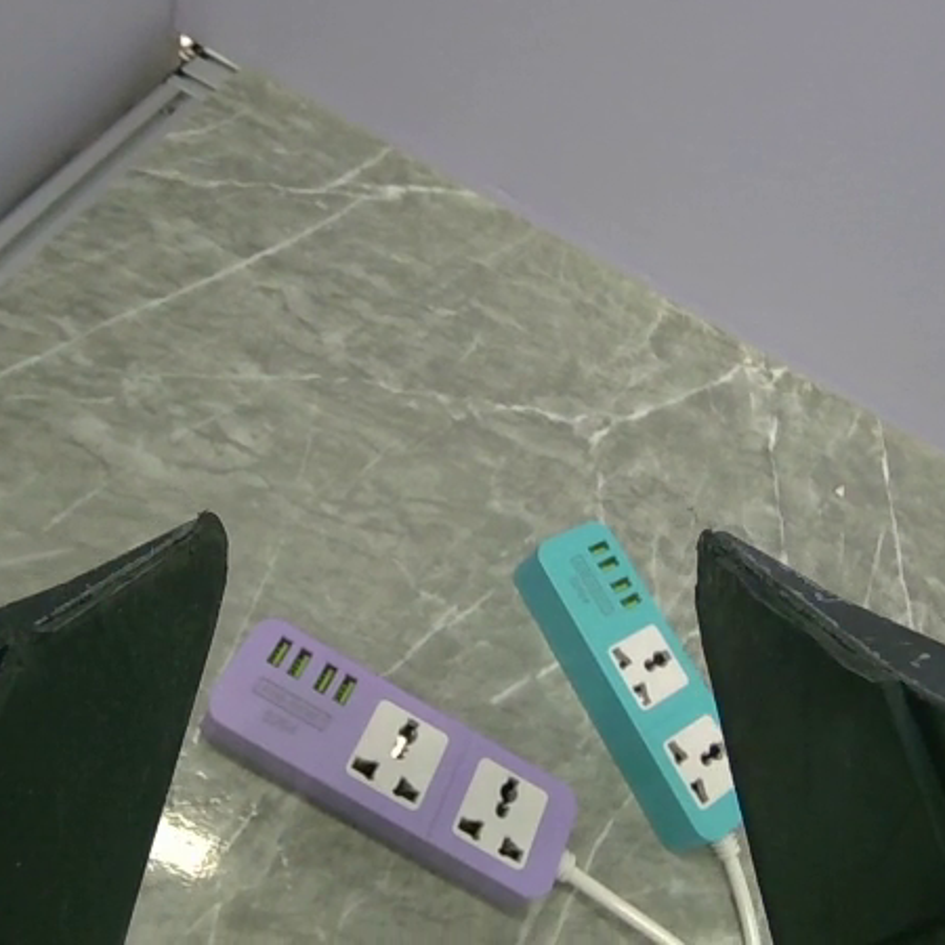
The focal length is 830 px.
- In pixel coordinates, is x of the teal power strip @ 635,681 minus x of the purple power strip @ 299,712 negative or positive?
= positive
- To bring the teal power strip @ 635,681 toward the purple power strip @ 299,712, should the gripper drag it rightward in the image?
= no
